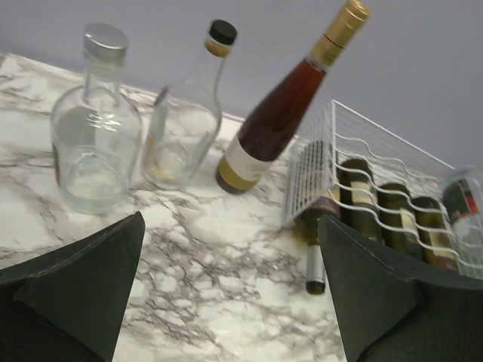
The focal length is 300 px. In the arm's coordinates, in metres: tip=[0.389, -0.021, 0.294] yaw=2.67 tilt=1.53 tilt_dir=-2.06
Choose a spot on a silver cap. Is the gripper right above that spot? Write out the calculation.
Silver cap: pixel (106, 43)
Where the gripper would land: (139, 329)
Gap right in the picture ≈ -0.100 m
Gap up in the picture ≈ 0.158 m
Picture right, in the arm's axes = (cos(yaw), sin(yaw)) = (cos(2.67), sin(2.67)) = (-0.891, 0.454)
Picture up, in the arm's axes = (-sin(yaw), cos(yaw)) = (-0.454, -0.891)
Move = gap right × picture right + gap up × picture up = -0.100 × (-0.891, 0.454) + 0.158 × (-0.454, -0.891) = (0.017, -0.186) m
Goal = tip + move = (0.389, -0.021) + (0.017, -0.186) = (0.406, -0.207) m
Distance to move = √(0.017² + (-0.186)²) = 0.187 m
Lined up (within 0.02 m)? 0.187 ≥ 0.02, so no
